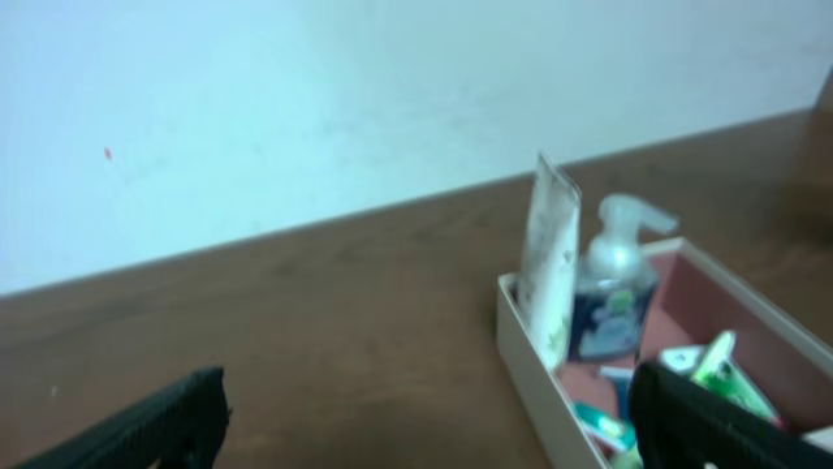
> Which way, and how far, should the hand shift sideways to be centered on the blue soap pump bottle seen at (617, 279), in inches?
6.4 inches right.
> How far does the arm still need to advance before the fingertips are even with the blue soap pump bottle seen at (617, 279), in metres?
0.225 metres.
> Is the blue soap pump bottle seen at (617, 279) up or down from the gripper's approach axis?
Down.
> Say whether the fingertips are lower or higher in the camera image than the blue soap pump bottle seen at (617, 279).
Lower.
